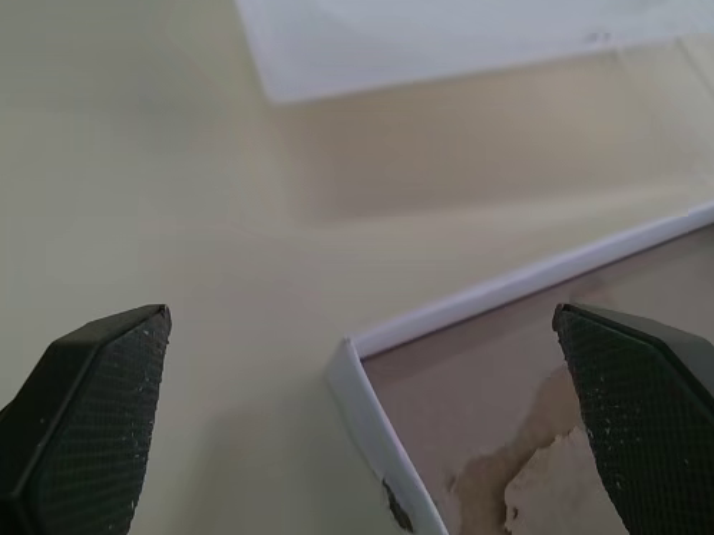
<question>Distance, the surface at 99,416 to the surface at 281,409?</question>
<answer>About 7 centimetres.</answer>
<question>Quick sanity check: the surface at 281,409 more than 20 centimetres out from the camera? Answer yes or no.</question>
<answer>No.</answer>
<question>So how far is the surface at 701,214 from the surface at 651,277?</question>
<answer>About 3 centimetres.</answer>
